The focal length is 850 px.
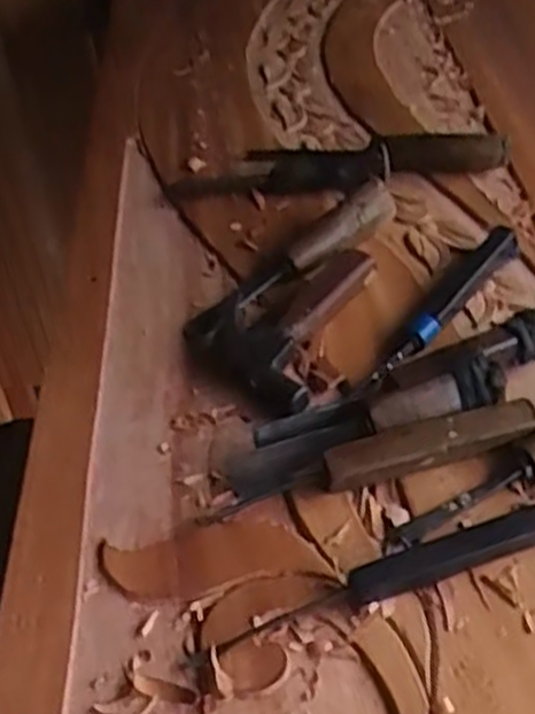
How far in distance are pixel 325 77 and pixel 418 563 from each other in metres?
0.628

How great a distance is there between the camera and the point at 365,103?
0.869m

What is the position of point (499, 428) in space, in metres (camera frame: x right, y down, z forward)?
(0.145, 0.045, 0.521)

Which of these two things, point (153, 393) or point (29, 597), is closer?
point (29, 597)

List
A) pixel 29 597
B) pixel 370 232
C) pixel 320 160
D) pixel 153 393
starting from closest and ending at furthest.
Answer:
pixel 29 597 < pixel 153 393 < pixel 370 232 < pixel 320 160

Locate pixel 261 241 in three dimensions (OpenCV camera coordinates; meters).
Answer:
(-0.005, -0.099, 0.729)

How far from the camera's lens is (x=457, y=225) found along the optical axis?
2.436 feet

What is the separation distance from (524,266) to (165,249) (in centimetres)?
30.1

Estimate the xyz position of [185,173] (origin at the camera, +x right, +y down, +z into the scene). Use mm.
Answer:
(-78, -175, 815)

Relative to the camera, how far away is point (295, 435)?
1.775 ft

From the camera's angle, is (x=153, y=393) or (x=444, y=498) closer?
(x=444, y=498)

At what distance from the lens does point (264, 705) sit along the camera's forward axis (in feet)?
1.427

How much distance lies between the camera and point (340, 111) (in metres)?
0.870

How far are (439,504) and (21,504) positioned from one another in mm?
264

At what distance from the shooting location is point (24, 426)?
614mm

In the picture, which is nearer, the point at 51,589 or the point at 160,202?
the point at 51,589

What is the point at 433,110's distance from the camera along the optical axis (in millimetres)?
855

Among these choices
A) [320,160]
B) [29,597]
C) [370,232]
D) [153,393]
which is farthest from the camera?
[320,160]

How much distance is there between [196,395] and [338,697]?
0.793 feet

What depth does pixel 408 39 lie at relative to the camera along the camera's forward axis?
0.977 metres

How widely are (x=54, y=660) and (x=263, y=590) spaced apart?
0.397ft

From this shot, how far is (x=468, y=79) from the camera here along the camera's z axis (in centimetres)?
89.4

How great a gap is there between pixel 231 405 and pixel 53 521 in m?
0.143
